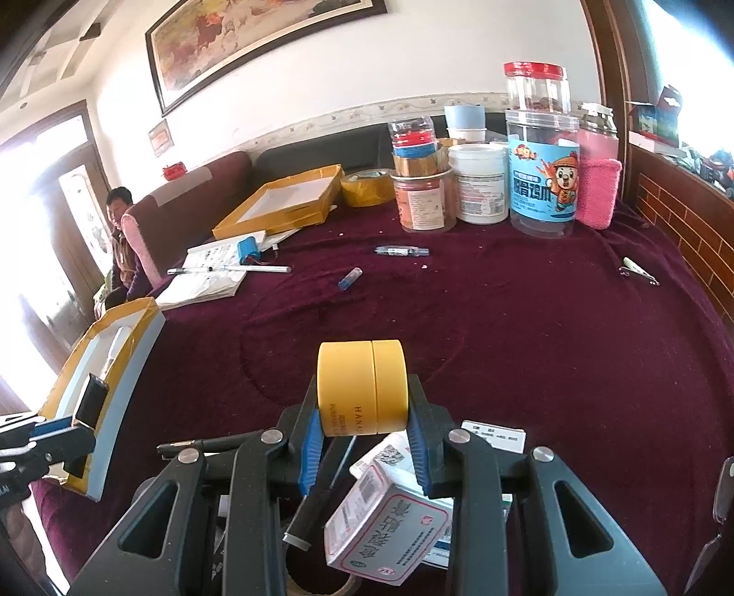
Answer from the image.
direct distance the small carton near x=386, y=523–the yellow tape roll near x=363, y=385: 2.1 inches.
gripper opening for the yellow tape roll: 1.3 inches.
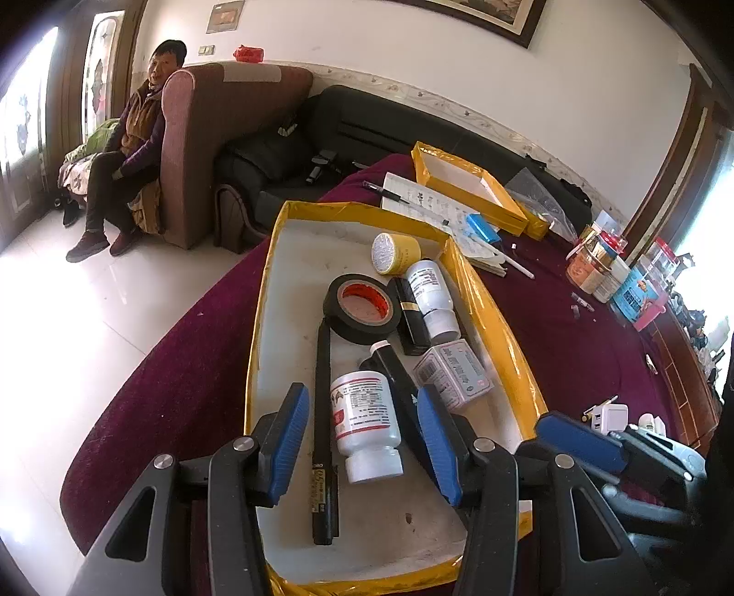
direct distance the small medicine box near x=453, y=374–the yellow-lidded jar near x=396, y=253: 4.8 inches.
